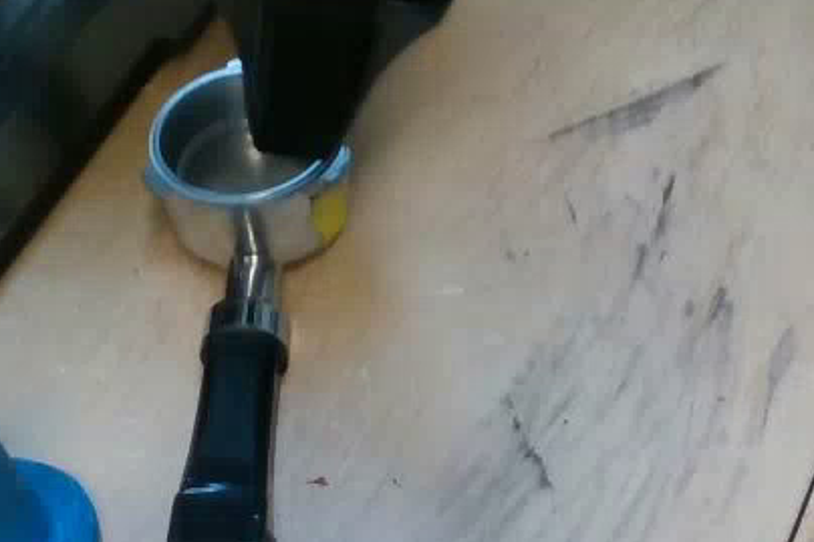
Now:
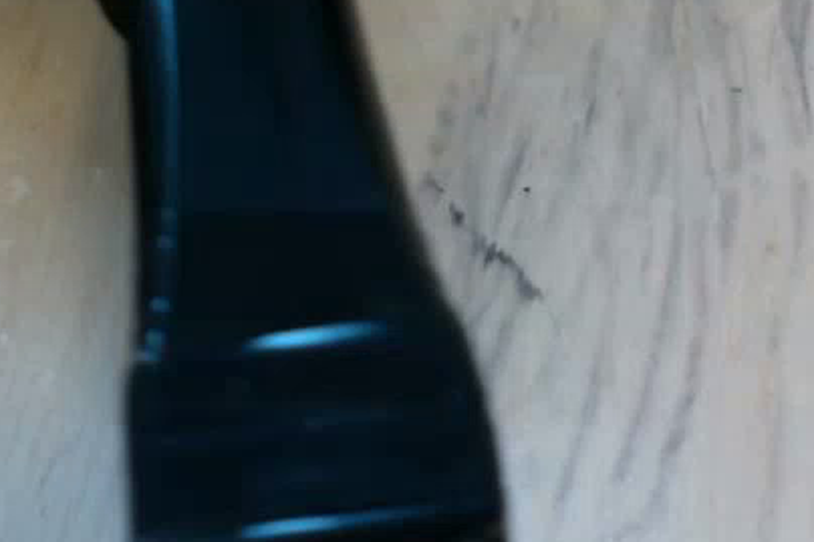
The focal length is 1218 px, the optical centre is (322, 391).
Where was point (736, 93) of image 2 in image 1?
[720, 401]
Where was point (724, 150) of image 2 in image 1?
[700, 433]
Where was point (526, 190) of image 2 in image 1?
[565, 422]
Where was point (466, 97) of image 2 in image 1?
[548, 355]
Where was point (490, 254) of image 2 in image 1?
[529, 453]
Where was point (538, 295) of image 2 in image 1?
[550, 486]
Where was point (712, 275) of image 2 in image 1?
[663, 507]
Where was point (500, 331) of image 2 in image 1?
[518, 501]
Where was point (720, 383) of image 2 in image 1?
out of view
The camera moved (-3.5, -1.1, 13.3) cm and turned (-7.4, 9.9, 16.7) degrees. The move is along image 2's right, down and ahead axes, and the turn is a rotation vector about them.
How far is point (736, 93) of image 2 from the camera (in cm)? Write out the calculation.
Same point in image 1: (720, 401)
Lens distortion: small
Corrected for the turn = (720, 401) rotated by (7.4, -9.9, -16.7) degrees = (468, 165)
Parallax in x = 468 - 736 = -268 px
Pixels from centre = 468 - 322 = 146 px
Depth = (focal length * move right - pixels from centre * move ahead) / parallax = (1218 * (-3.5) - 146 * 13.3) / (-268) = (-4263 - 1941.8) / (-268) = -6204.8 / (-268) = 23.2 cm
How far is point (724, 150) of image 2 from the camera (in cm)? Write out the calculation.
Same point in image 1: (700, 433)
Lens distortion: small
Corrected for the turn = (700, 433) rotated by (7.4, -9.9, -16.7) degrees = (458, 201)
Parallax in x = 458 - 724 = -266 px
Pixels from centre = 458 - 322 = 136 px
Depth = (focal length * move right - pixels from centre * move ahead) / parallax = (1218 * (-3.5) - 136 * 13.3) / (-266) = (-4263 - 1808.8) / (-266) = -6071.8 / (-266) = 22.8 cm
